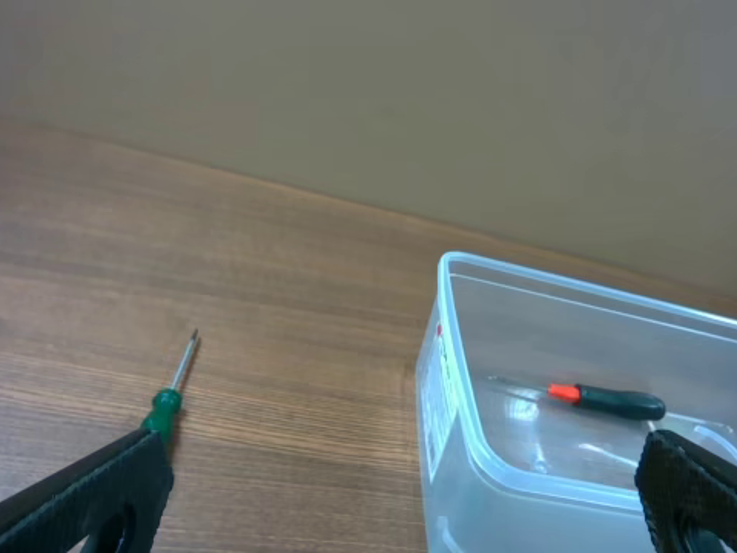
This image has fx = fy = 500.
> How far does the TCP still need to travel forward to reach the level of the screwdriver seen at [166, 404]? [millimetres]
145 mm.
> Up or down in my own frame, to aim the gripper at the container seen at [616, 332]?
Down.
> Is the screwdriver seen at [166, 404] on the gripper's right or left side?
Left.
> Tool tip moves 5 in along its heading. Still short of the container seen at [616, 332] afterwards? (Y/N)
Y.
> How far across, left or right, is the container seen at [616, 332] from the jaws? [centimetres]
Right 15.6 cm.
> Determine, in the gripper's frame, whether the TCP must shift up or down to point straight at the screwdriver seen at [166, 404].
Down.
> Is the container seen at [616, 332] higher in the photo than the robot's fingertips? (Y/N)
Y.
